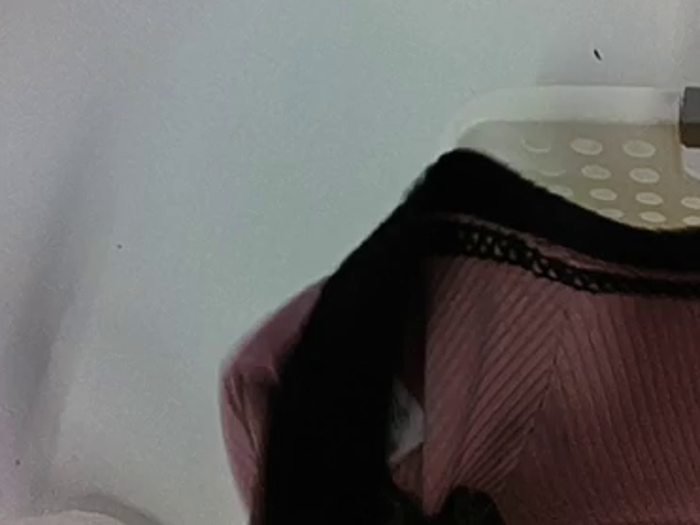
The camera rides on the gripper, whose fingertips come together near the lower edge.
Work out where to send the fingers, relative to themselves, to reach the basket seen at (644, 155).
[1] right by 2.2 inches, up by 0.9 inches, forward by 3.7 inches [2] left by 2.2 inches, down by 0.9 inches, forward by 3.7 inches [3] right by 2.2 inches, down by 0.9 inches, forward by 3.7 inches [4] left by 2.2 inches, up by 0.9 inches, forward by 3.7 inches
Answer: [1] right by 2.2 inches, up by 0.9 inches, forward by 3.7 inches
